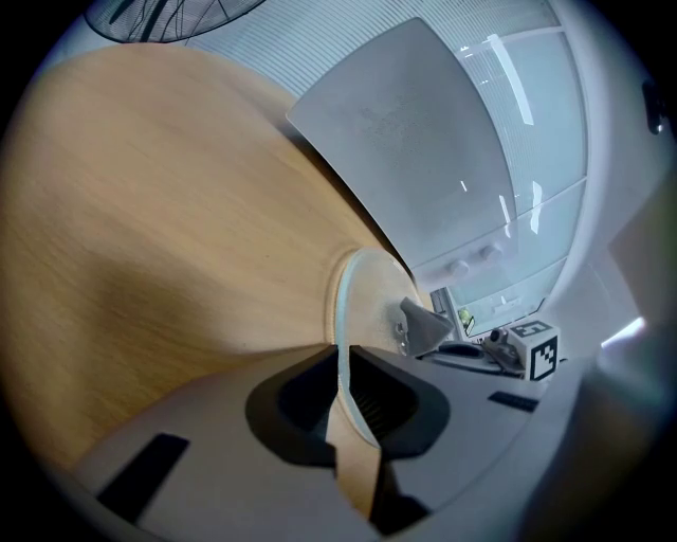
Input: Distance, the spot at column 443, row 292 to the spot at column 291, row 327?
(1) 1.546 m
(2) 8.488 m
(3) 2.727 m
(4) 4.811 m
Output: 1
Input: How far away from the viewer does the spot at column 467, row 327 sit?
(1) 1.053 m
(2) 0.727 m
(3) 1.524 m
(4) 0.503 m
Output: 1
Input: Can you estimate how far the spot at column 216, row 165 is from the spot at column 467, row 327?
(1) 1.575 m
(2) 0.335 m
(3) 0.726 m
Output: 1
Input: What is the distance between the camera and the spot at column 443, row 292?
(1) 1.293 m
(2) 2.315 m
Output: 1
